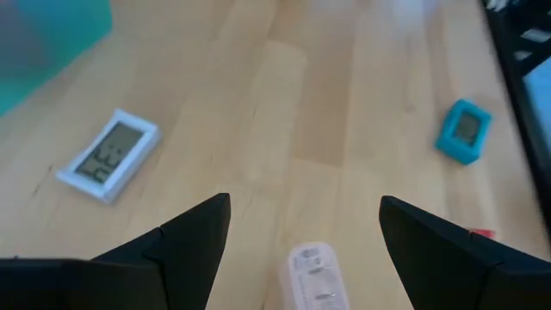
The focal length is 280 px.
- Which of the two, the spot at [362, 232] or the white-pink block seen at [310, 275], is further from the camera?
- The spot at [362, 232].
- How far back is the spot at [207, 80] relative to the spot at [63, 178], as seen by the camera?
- Approx. 0.078 m.
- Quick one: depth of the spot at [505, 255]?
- Approx. 0.061 m.
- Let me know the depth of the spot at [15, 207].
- Approx. 0.179 m.
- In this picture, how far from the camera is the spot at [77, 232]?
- Approx. 0.178 m.
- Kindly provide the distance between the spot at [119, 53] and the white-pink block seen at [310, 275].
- Approx. 0.249 m.
